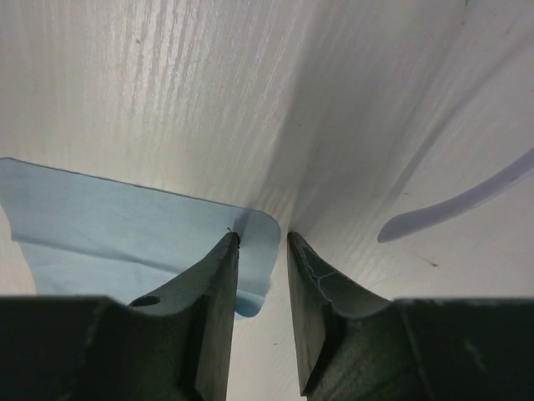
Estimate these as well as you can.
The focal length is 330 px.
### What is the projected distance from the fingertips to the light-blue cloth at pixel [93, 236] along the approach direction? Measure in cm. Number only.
0.8

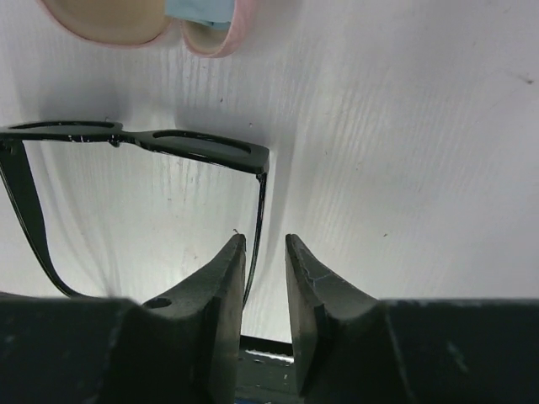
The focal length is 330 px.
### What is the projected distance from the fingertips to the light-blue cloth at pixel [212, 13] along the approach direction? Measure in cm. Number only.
7.7

